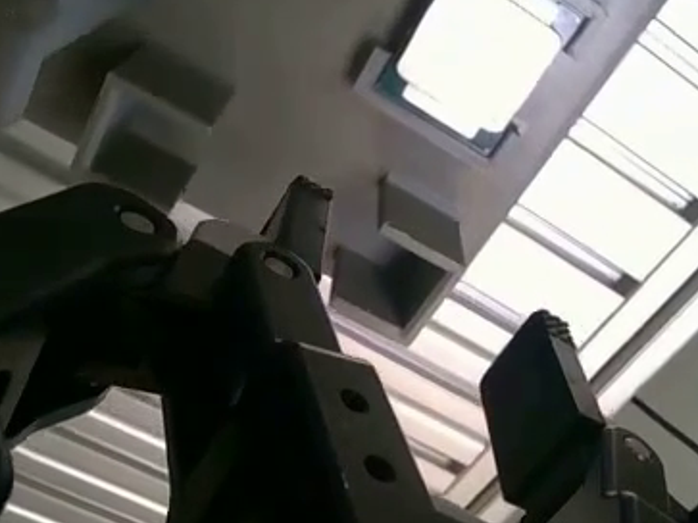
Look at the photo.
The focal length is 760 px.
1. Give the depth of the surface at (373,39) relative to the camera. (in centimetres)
Depth: 25.7cm.
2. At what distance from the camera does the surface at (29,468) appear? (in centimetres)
Close to 36.4cm.
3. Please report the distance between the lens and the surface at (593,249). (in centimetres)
29.8cm from the camera.
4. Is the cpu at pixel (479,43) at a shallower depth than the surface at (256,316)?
no
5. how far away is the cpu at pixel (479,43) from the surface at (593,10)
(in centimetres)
Just about 3.7cm.
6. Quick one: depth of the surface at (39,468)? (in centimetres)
Estimated at 36.4cm.
